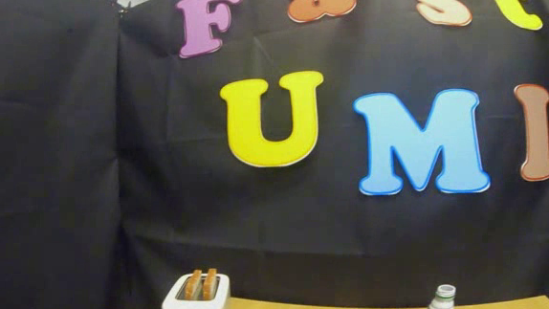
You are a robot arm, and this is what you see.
What's the distance to the spot at pixel (25, 70) from the camera position? Give it in centimetres. Use a full sentence.
Answer: The spot at pixel (25, 70) lies at roughly 68.1 centimetres from the camera.
Checking: how far is the spot at pixel (394, 165) from the spot at pixel (76, 51)? Give it in centimetres. Use a full sentence.
Answer: The spot at pixel (394, 165) and the spot at pixel (76, 51) sit about 107.4 centimetres from each other.
How far apart, point to point, are the spot at pixel (141, 65) and the spot at pixel (25, 70)? Give it in centimetres. Use a full sentence.
Answer: The spot at pixel (141, 65) and the spot at pixel (25, 70) are 45.2 centimetres apart.
Is the spot at pixel (161, 181) less than 50 centimetres out from the lens? Write 1 for yes and 0 for no.
Answer: 0
what is distance between the spot at pixel (81, 99) and the spot at pixel (265, 263)
Give it in centimetres. Use a full sentence.
Answer: The Euclidean distance from the spot at pixel (81, 99) to the spot at pixel (265, 263) measures 86.0 centimetres.
Depth of the spot at pixel (265, 263) from the viewer? Give it in centimetres. Use a full sentence.
Answer: Looking through the camera, the spot at pixel (265, 263) is about 86.5 centimetres away.
Please identify which of the spot at pixel (76, 51) and the spot at pixel (141, 65) is nearest the camera. Use a full sentence.
Answer: Of the spot at pixel (141, 65) and the spot at pixel (76, 51), the one nearer the lens is the spot at pixel (76, 51).
